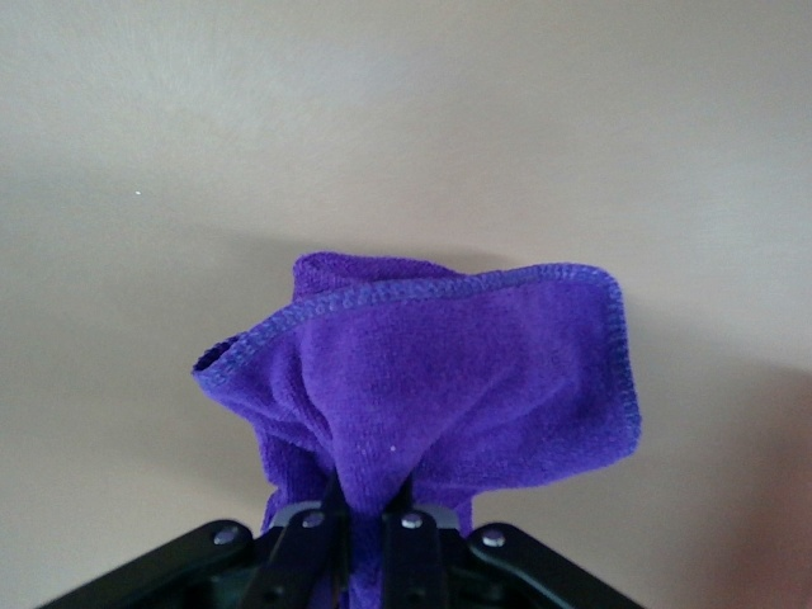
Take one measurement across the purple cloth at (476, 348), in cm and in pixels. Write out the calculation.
True span ≈ 13.1 cm
Edge pixels: (266, 475), (604, 271)
Apparent span = √((604 - 266)² + (475 - 271)²) = 395 px
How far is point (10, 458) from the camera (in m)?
0.245
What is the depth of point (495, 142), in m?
0.211
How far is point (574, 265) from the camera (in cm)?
17.0
